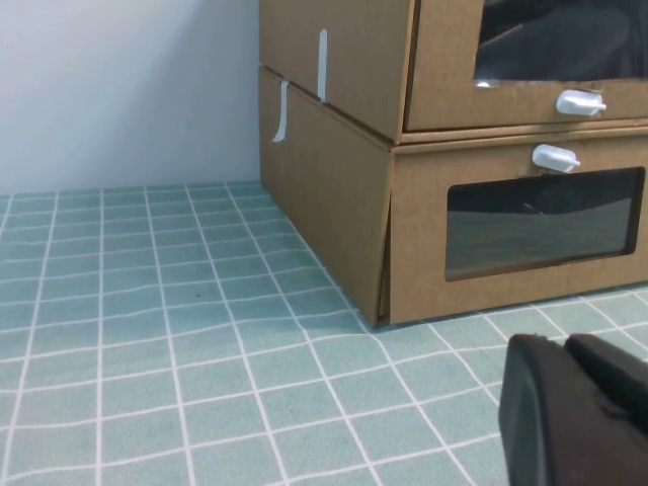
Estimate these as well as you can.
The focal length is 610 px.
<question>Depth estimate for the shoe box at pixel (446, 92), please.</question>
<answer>15.3 in, roughly.</answer>
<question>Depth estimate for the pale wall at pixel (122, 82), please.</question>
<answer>25.9 in, roughly.</answer>
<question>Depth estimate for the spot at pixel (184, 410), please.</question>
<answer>14.7 in, roughly.</answer>
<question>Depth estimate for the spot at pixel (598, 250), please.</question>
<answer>19.9 in, roughly.</answer>
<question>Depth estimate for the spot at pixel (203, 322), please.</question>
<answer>18.1 in, roughly.</answer>
